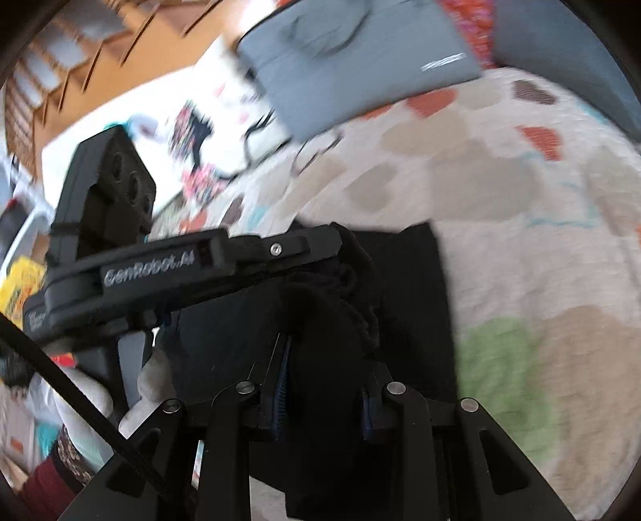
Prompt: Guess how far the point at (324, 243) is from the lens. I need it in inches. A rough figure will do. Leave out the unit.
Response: 5

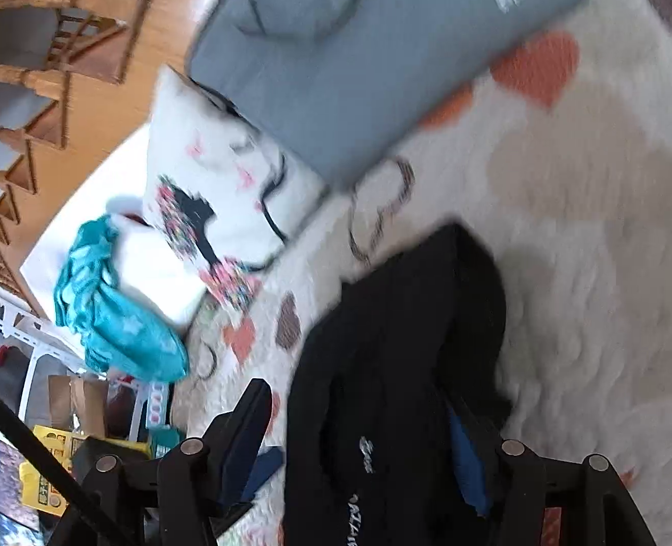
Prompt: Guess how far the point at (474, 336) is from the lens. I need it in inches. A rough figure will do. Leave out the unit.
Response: 5

